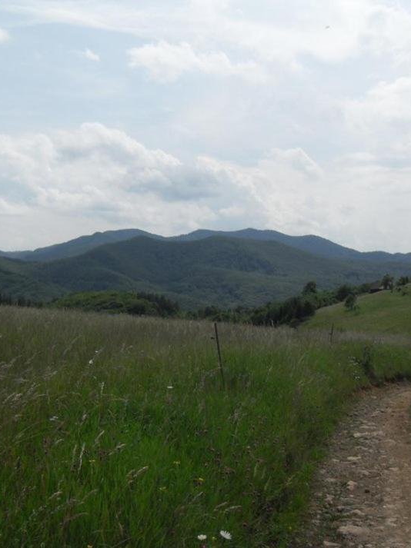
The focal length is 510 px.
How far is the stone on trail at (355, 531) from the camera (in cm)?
534.8
